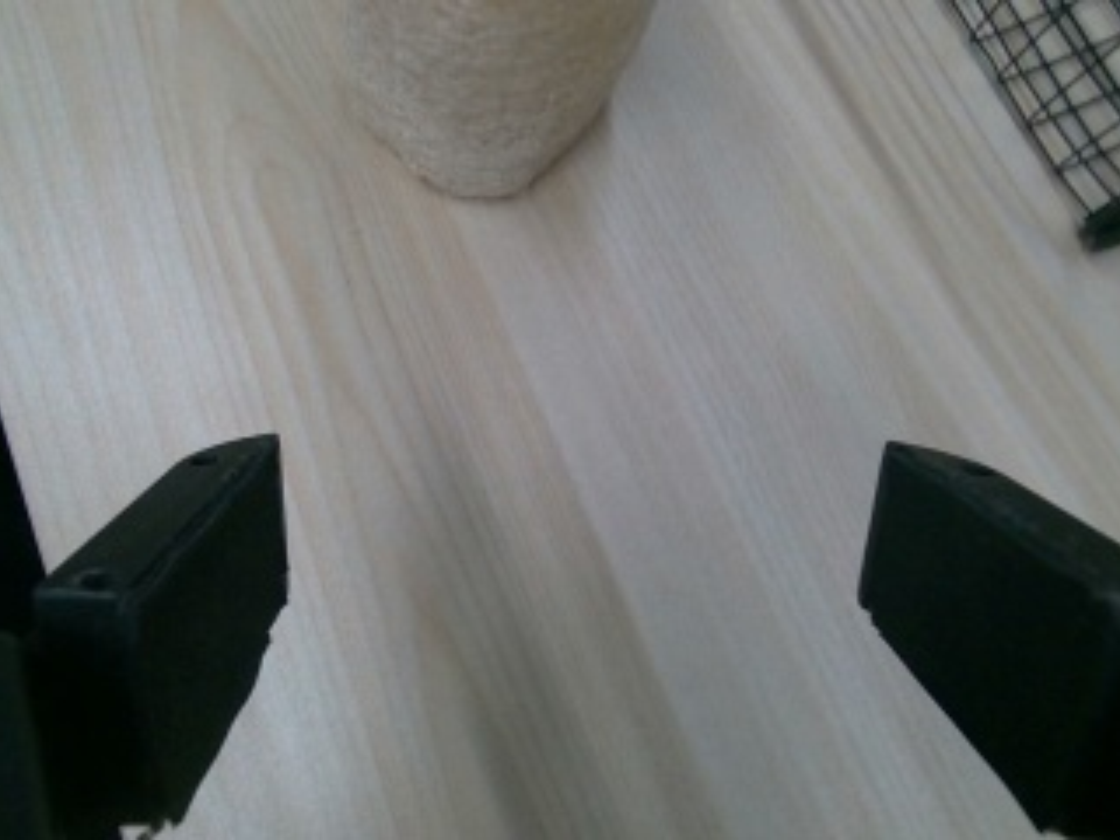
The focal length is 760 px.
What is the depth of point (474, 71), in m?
0.139
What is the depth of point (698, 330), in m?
0.170
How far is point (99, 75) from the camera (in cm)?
18.0
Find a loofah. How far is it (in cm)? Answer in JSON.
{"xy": [481, 75], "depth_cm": 14.0}
